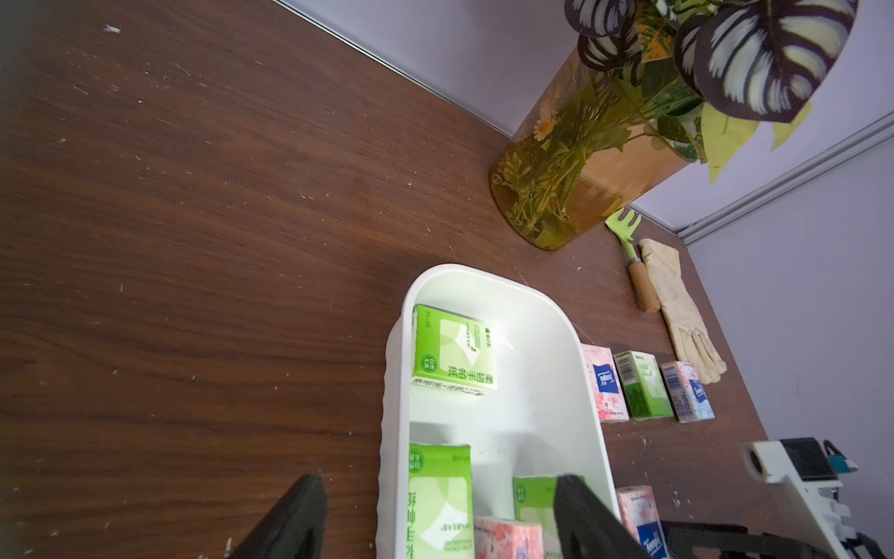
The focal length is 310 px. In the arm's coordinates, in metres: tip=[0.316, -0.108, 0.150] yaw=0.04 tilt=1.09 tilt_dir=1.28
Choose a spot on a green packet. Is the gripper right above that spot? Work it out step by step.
Green packet: pixel (439, 497)
Going straight down, the gripper lands at: (334, 491)
Offset right in the image ~ 0.056 m
Offset up in the image ~ -0.003 m
Image right, in the arm's axes = (cos(yaw), sin(yaw)) = (cos(0.04), sin(0.04)) = (0.999, 0.040)
Image up, in the arm's axes = (-sin(yaw), cos(yaw)) = (-0.040, 0.999)
Move = offset right * image right + offset up * image up = 0.056 * (0.999, 0.040) + (-0.003) * (-0.040, 0.999) = (0.056, -0.001) m
Goal = tip + move = (0.316, -0.108) + (0.056, -0.001) = (0.372, -0.109) m
Length of the move = sqrt(0.056**2 + (-0.001)**2) = 0.056 m
Lined up (within 0.02 m)? 0.056 >= 0.02, so no
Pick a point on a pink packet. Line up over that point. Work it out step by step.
Pink packet: pixel (600, 362)
Going straight down, the gripper lands at: (334, 491)
Offset right in the image ~ 0.257 m
Offset up in the image ~ 0.117 m
Image right, in the arm's axes = (cos(yaw), sin(yaw)) = (cos(0.04), sin(0.04)) = (0.999, 0.040)
Image up, in the arm's axes = (-sin(yaw), cos(yaw)) = (-0.040, 0.999)
Move = offset right * image right + offset up * image up = 0.257 * (0.999, 0.040) + 0.117 * (-0.040, 0.999) = (0.252, 0.127) m
Goal = tip + move = (0.316, -0.108) + (0.252, 0.127) = (0.568, 0.019) m
Length of the move = sqrt(0.252**2 + 0.127**2) = 0.282 m
Lined up before moving (within 0.02 m)? 0.282 >= 0.02, so no
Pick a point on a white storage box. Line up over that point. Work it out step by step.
White storage box: pixel (532, 429)
Going straight down, the gripper lands at: (334, 491)
Offset right in the image ~ 0.161 m
Offset up in the image ~ 0.046 m
Image right, in the arm's axes = (cos(yaw), sin(yaw)) = (cos(0.04), sin(0.04)) = (0.999, 0.040)
Image up, in the arm's axes = (-sin(yaw), cos(yaw)) = (-0.040, 0.999)
Move = offset right * image right + offset up * image up = 0.161 * (0.999, 0.040) + 0.046 * (-0.040, 0.999) = (0.159, 0.052) m
Goal = tip + move = (0.316, -0.108) + (0.159, 0.052) = (0.475, -0.056) m
Length of the move = sqrt(0.159**2 + 0.052**2) = 0.167 m
Lined up before moving (within 0.02 m)? 0.167 >= 0.02, so no
